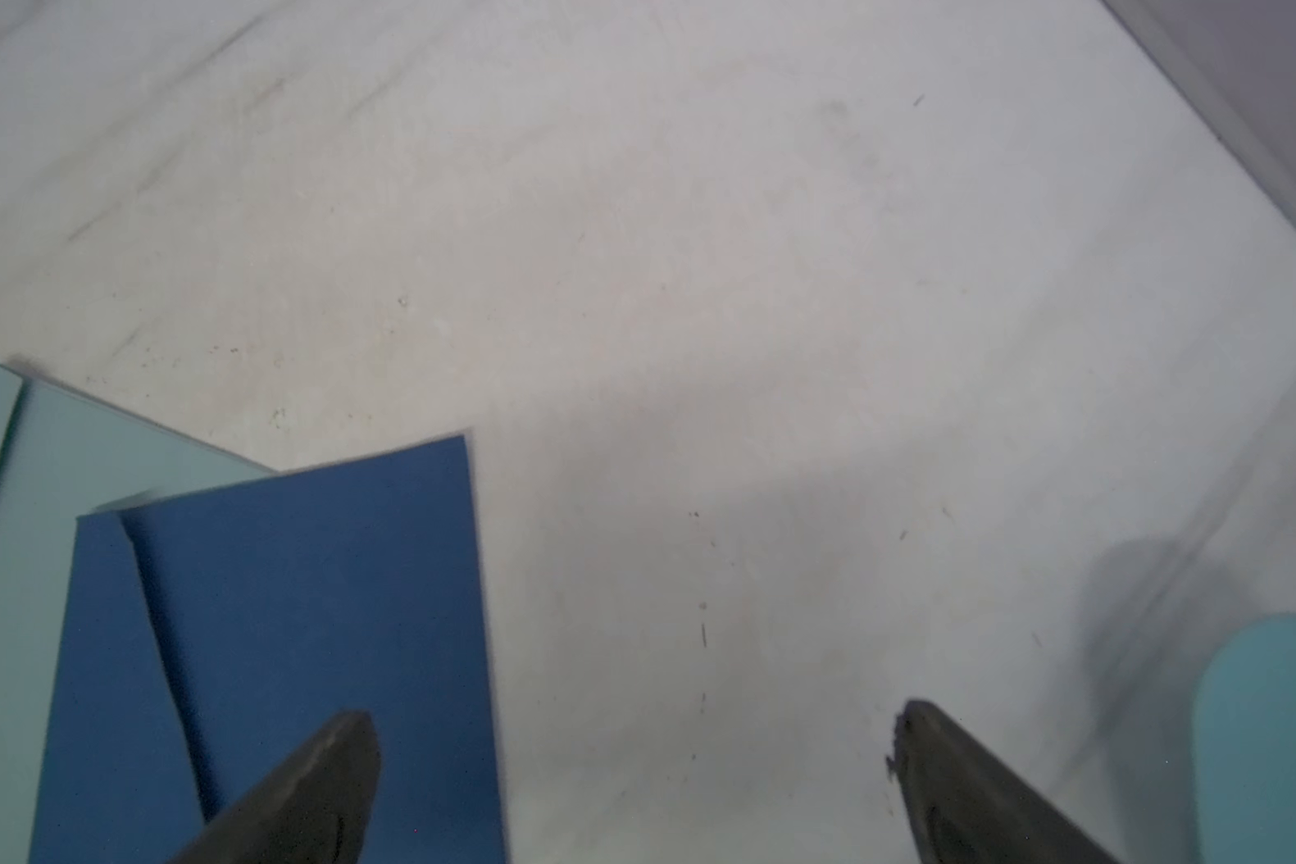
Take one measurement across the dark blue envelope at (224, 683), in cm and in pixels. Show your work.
Actual size ≈ 11.4 cm
Opposite edges: (55, 686), (489, 679)
Size in the image = √((489 − 55)² + (686 − 679)²) = 434 px
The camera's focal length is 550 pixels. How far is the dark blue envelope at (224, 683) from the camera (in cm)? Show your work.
Depth = focal length × actual size / size in the image = 550 × 11.4 / 434 = 14.4 cm
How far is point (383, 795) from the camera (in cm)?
13.0
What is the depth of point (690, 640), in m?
0.14
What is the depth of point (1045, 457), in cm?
14.8
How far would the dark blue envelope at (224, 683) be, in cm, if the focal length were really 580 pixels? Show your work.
Depth = focal length × actual size / size in the image = 580 × 11.4 / 434 = 15.2 cm
